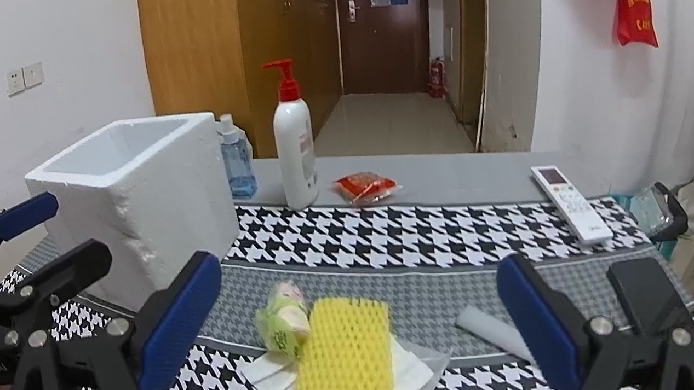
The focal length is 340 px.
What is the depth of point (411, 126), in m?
2.884
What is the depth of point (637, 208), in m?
1.185
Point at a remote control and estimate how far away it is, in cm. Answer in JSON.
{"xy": [572, 204], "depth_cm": 37.5}
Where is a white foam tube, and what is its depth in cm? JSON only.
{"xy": [489, 330], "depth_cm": 24.3}
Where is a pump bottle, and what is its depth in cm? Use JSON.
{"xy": [294, 152], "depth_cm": 42.0}
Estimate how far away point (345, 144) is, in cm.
259.8
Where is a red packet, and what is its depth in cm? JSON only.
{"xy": [366, 187], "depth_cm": 45.1}
